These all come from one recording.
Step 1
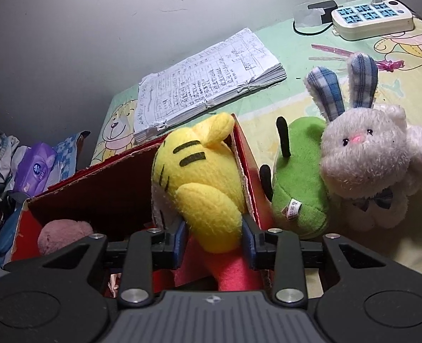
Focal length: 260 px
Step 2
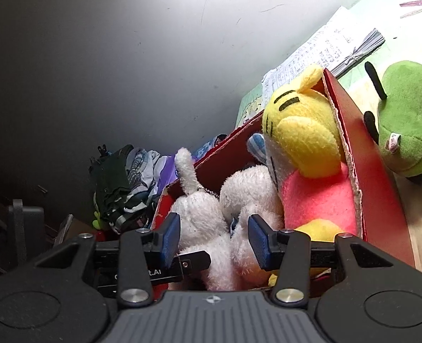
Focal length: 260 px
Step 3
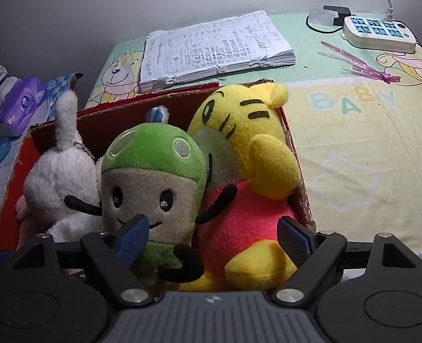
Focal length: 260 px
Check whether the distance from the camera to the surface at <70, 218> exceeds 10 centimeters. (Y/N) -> Y
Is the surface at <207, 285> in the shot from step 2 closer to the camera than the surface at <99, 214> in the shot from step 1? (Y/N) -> Y
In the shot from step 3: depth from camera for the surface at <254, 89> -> 20.1 centimeters
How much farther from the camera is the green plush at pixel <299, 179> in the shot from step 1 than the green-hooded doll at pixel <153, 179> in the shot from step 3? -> 6.4 centimeters
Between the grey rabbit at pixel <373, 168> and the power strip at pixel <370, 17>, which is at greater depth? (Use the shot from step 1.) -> the power strip
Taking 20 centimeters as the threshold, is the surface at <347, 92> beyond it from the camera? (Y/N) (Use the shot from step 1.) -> Y
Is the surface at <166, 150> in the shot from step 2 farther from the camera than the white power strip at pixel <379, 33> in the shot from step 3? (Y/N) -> Y
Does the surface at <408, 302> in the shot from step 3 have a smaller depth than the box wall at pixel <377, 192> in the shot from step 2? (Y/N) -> Y
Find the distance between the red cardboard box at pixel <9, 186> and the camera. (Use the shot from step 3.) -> 22.4 centimeters
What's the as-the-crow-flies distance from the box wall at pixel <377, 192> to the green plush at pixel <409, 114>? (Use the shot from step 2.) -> 9.1 centimeters
